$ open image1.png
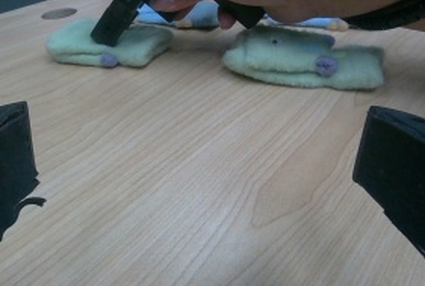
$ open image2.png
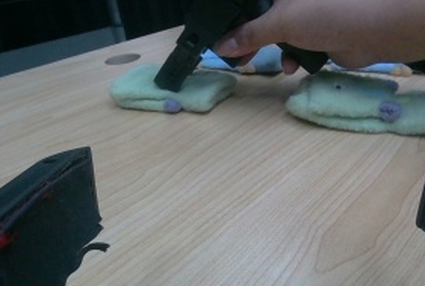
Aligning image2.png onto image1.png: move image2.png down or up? up
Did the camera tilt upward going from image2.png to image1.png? no
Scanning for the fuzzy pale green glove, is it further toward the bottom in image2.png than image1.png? yes
